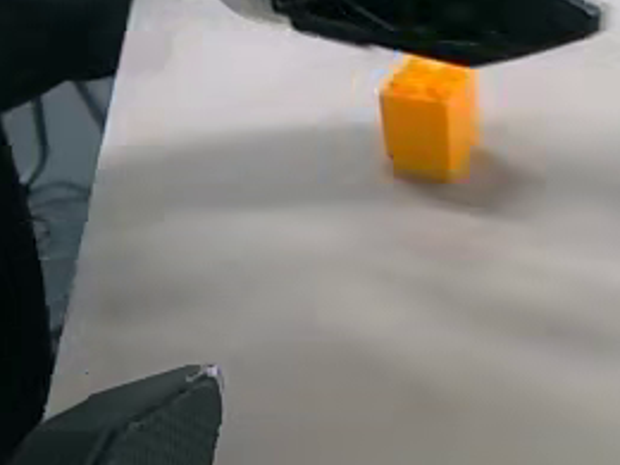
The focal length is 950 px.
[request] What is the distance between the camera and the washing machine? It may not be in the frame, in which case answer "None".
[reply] None
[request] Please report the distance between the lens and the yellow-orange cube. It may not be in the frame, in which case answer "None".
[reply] ~36.5 cm
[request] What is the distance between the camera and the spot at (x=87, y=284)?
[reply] ~36.5 cm
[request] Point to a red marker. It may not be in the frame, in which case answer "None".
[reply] None
